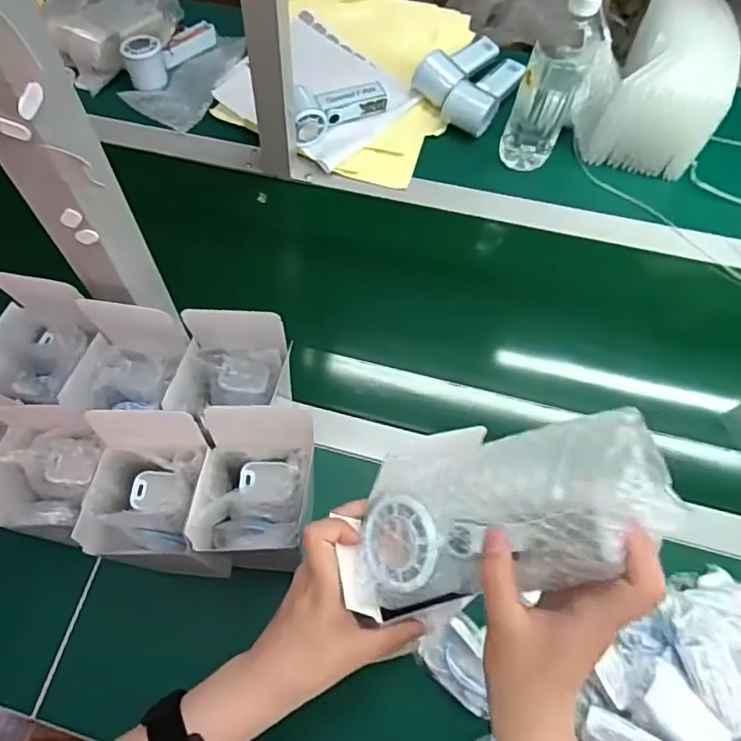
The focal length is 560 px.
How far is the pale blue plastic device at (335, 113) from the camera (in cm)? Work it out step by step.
Endpoints: (294, 114), (385, 110)
Real span ≈ 12.4 cm
Span in the image = √((385 - 294)² + (114 - 110)²) = 91 px
Distance from the camera = focal length · real span / span in the image = 560 · 12.4 / 91 = 76.3 cm
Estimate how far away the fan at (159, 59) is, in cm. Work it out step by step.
Endpoints: (121, 55), (217, 36)
Real span ≈ 14.4 cm
Span in the image = √((217 - 121)² + (55 - 36)²) = 98 px
Distance from the camera = focal length · real span / span in the image = 560 · 14.4 / 98 = 82.3 cm
